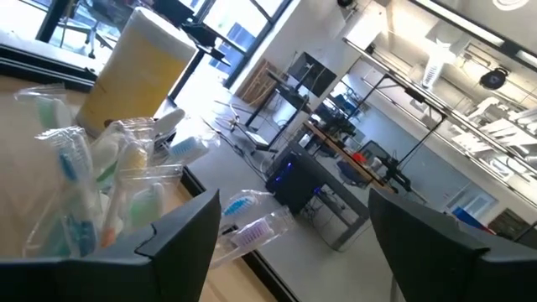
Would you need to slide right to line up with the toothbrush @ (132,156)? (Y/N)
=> N
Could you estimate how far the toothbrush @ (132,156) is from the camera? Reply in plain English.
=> About 0.183 m.
